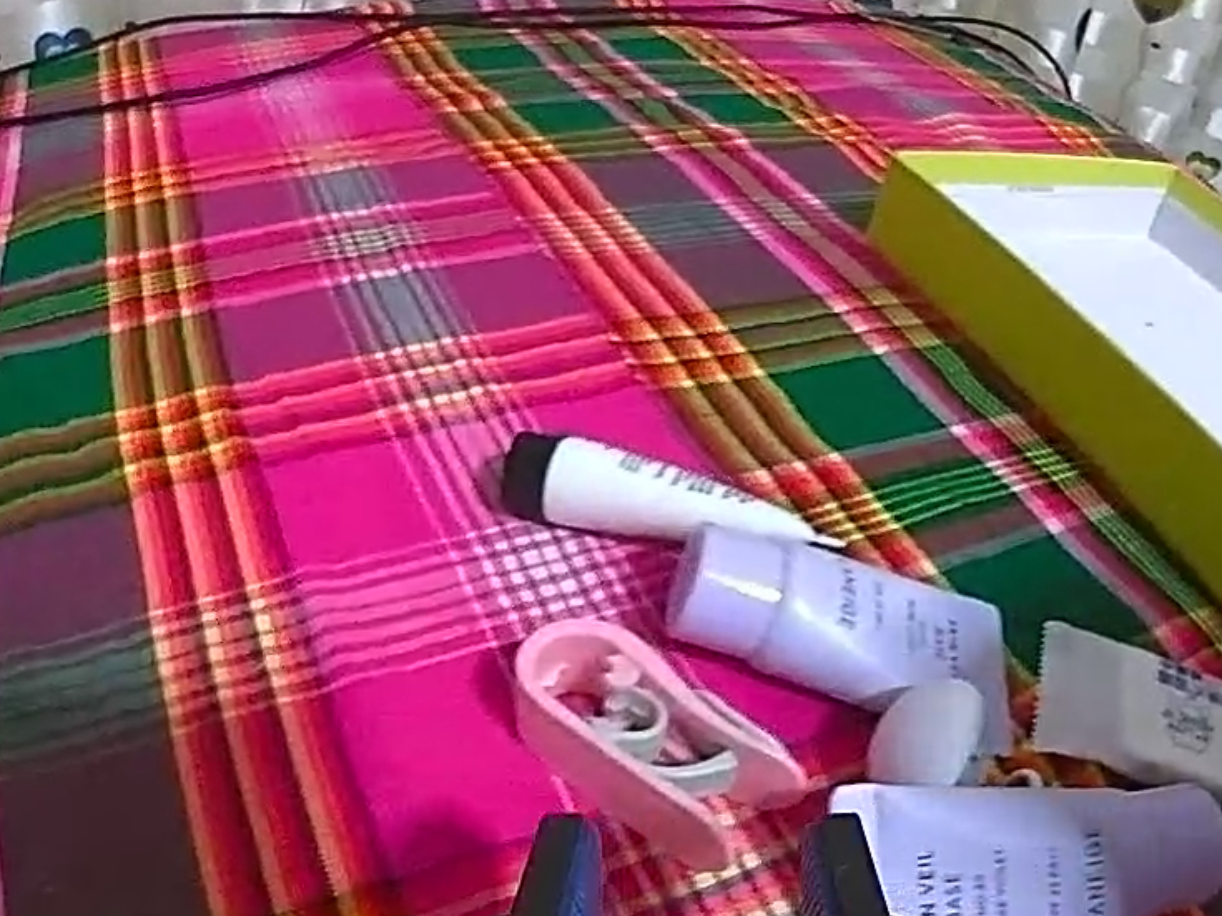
Prompt: As the frame is displayed, does the black-capped white tube sit down or up from the white sachet?
Response: up

Prompt: From the camera's view, compared with the pink clip located at x=645, y=733, is the white sachet right or left?
Response: right

Prompt: to bring the lime-walled white box located at x=1119, y=398 to the white round clip located at x=931, y=730, closer to camera or farther from camera?
Response: closer

